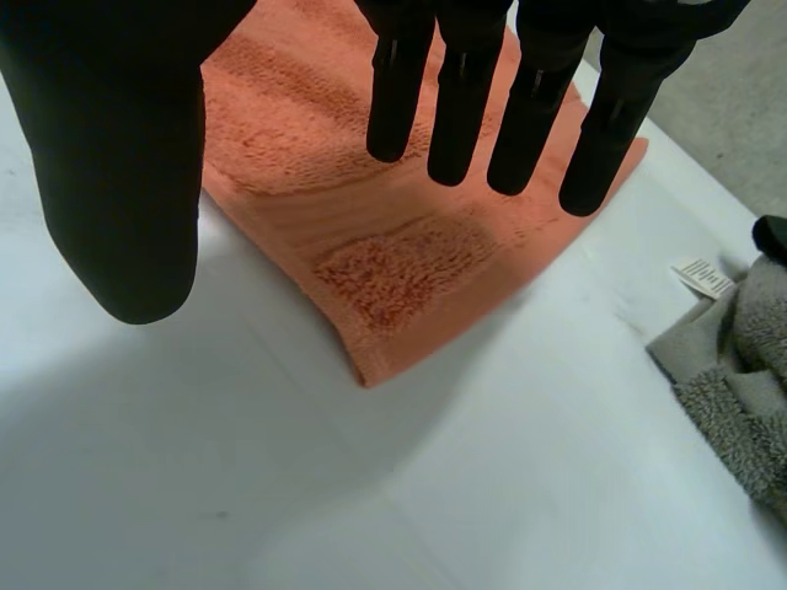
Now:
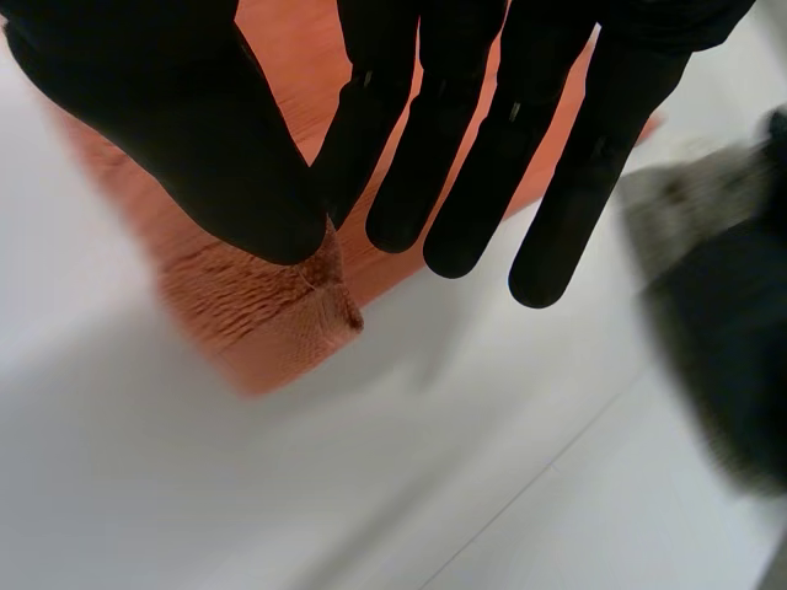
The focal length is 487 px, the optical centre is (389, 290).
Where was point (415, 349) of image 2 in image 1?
out of view
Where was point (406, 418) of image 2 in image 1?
out of view
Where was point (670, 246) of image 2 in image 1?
[764, 420]
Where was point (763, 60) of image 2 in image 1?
[687, 166]
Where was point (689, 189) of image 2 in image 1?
[746, 333]
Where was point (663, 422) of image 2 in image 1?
out of view
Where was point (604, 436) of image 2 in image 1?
out of view
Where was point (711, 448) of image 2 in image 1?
out of view
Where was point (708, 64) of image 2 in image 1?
[655, 177]
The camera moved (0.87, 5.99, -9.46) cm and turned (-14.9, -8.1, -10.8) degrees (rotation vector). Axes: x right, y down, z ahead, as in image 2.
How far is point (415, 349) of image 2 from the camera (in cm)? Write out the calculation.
In image 1: out of view, so can't triangulate
Depth by eye ≈ 21.3 cm
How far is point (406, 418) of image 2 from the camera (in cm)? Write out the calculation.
In image 1: out of view, so can't triangulate
Depth by eye ≈ 20.7 cm
